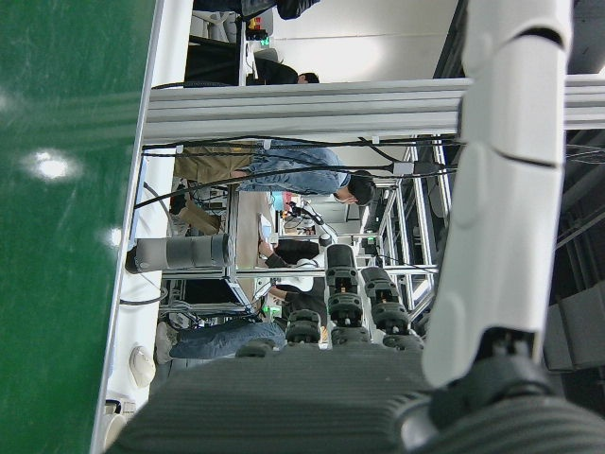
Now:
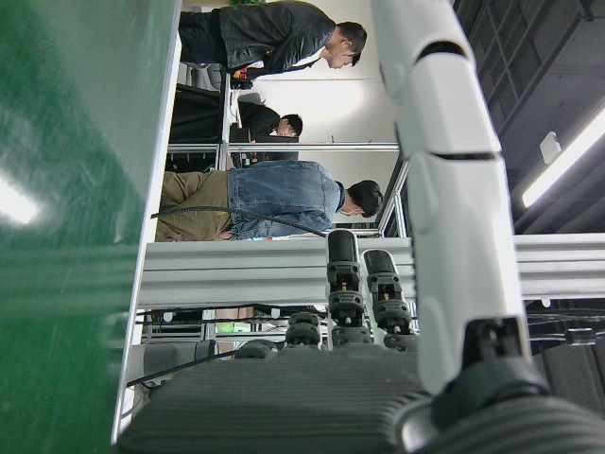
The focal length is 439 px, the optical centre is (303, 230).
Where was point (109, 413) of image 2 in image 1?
[129, 135]
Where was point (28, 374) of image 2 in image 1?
[74, 29]
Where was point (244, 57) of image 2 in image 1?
[258, 3]
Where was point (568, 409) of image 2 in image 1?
on the gripper
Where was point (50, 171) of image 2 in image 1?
out of view
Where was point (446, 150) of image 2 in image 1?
moved
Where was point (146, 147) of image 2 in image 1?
out of view
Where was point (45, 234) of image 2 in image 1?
out of view
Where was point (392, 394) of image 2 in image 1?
on the gripper
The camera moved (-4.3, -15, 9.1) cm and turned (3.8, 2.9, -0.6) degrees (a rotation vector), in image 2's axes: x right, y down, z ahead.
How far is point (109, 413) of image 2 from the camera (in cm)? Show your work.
Match in image 1: (129, 135)
Lens distortion: small
Without the rotation = (129, 135) rotated by (-3.8, -2.9, 0.6) degrees = (106, 161)
Shift in y = 161 - 413 = -252 px
Pixels from centre = 161 - 230 = -69 px
Depth = (focal length * move down - pixels from centre * move ahead) / shift = (439 * (-15) - (-69) * 9.1) / (-252) = (-6585 - (-627.9)) / (-252) = -5957.1 / (-252) = 23.6 cm
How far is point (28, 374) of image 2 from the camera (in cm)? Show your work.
Match in image 1: (74, 29)
Lens distortion: small
Without the rotation = (74, 29) rotated by (-3.8, -2.9, 0.6) degrees = (54, 56)
Shift in y = 56 - 374 = -318 px
Pixels from centre = 56 - 230 = -174 px
Depth = (focal length * move down - pixels from centre * move ahead) / shift = (439 * (-15) - (-174) * 9.1) / (-318) = (-6585 - (-1583.4)) / (-318) = -5001.6 / (-318) = 15.7 cm
